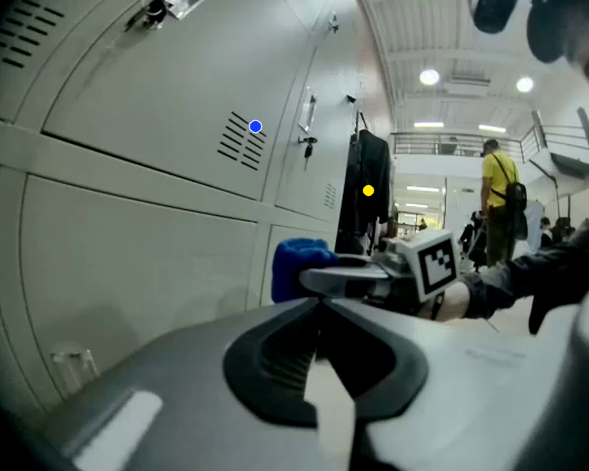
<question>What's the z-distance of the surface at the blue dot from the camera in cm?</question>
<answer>21.3 cm</answer>
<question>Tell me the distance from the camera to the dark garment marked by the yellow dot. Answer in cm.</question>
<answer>96.3 cm</answer>
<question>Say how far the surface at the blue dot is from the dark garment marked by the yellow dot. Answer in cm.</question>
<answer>92.6 cm</answer>
